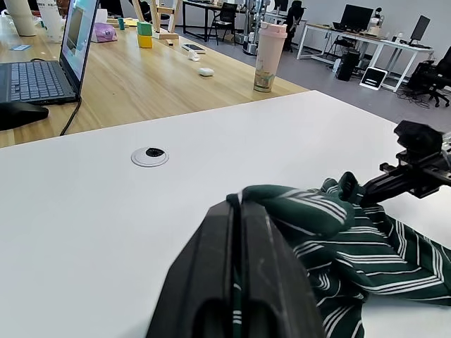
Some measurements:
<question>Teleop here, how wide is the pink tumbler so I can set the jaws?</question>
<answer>2.8 in</answer>
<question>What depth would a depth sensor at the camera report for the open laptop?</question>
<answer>22.9 in</answer>
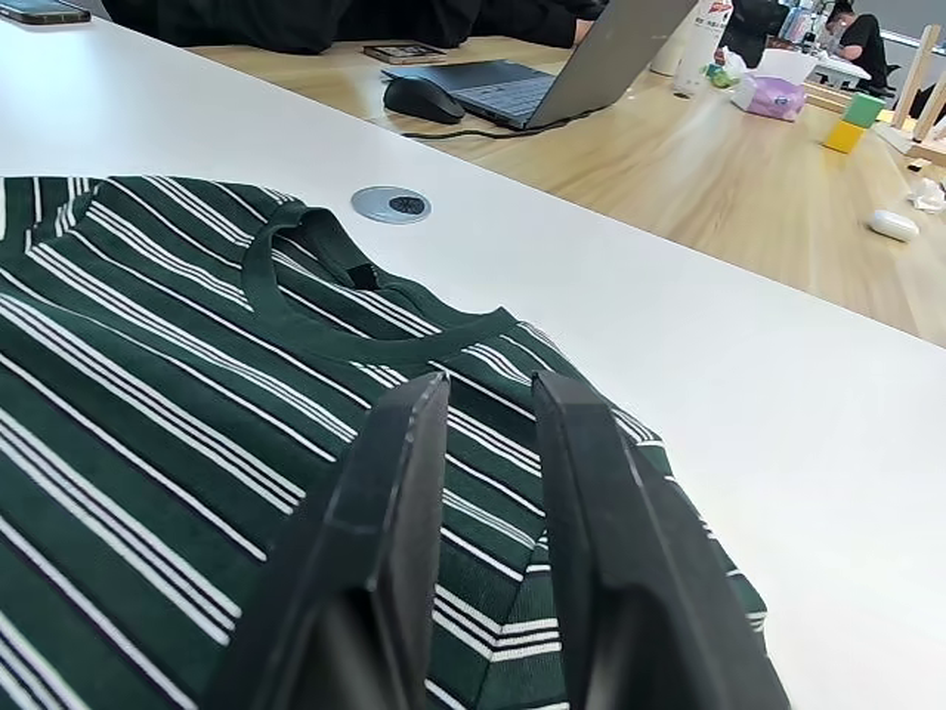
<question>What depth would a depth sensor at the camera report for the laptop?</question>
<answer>21.0 in</answer>
